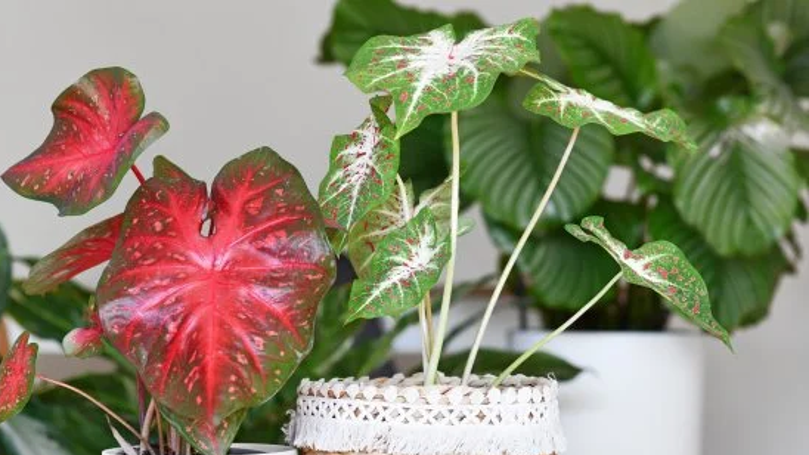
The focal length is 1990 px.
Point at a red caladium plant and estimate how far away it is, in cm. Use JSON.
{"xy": [174, 269], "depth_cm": 128.6}
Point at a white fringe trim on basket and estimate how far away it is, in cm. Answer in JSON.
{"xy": [428, 417], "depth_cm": 134.7}
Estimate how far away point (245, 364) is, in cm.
126.1
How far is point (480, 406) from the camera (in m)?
1.350
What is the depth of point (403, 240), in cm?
135.2
